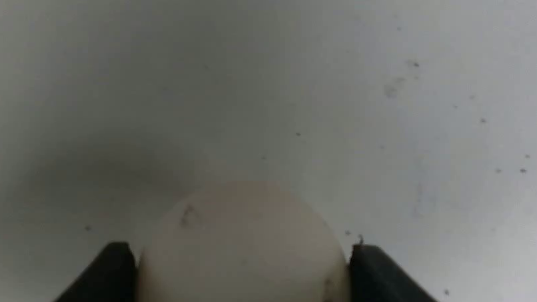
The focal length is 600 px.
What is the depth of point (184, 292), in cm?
9.8
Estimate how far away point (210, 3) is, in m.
0.139
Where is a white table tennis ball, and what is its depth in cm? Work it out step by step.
Position in the image: (245, 288)
Edges: (138, 277), (348, 277)
Span in pixels = 348 − 138 = 210 px
Actual span ≈ 3.6 cm
Depth = focal length × actual span / span in pixels = 600 × 3.6 / 210 = 10.3 cm
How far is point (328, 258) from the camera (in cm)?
10.5
